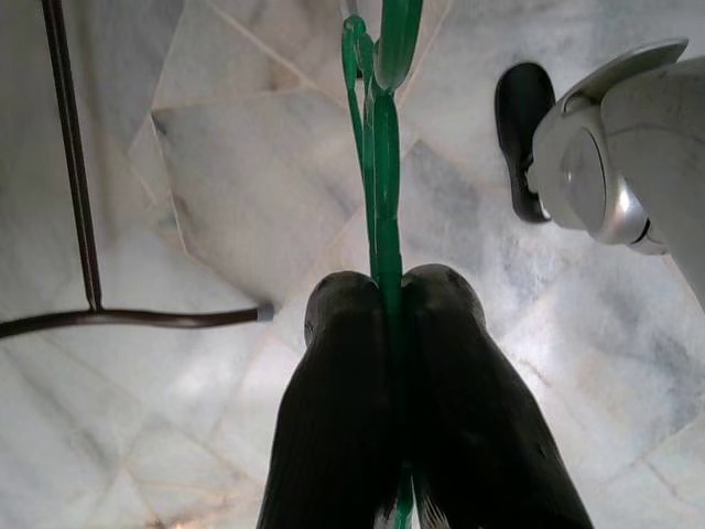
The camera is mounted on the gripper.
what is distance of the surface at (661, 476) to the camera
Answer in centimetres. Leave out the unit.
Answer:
65.1
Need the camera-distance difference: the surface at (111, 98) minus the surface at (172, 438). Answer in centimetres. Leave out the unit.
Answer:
-15.7
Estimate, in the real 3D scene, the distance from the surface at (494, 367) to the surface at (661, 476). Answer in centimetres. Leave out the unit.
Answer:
78.4
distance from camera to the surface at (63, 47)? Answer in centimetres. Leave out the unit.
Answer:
60.6
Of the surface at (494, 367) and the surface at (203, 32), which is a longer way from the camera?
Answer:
surface at (203, 32)
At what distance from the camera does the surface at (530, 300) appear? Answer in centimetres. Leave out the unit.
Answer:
61.3
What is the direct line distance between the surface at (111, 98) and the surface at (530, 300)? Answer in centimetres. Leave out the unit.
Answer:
64.6
